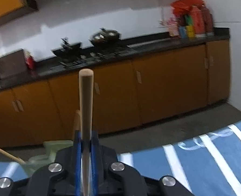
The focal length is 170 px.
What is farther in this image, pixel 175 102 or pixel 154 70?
pixel 175 102

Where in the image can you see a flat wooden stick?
(85,105)

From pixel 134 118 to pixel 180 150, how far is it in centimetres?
113.8

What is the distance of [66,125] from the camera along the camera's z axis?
1.50m

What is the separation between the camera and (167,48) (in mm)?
1391

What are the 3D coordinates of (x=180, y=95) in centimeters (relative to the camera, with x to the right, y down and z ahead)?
(59.8, -2.0, 156.8)

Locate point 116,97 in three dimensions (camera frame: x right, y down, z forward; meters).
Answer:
(-0.035, -0.004, 1.479)

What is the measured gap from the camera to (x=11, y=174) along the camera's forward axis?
412 millimetres

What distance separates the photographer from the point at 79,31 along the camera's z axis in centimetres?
173.6

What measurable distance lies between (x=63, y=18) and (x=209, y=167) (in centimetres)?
189.9

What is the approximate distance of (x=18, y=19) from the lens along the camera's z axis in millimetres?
1553

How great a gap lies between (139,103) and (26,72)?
1295 millimetres

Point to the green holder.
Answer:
[54,147]

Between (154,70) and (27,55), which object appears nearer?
(154,70)

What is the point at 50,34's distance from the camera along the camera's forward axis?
5.550 ft

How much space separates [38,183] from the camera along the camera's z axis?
0.06 metres

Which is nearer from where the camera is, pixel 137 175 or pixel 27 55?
pixel 137 175

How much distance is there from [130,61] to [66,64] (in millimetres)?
599

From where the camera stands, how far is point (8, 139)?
1.48m
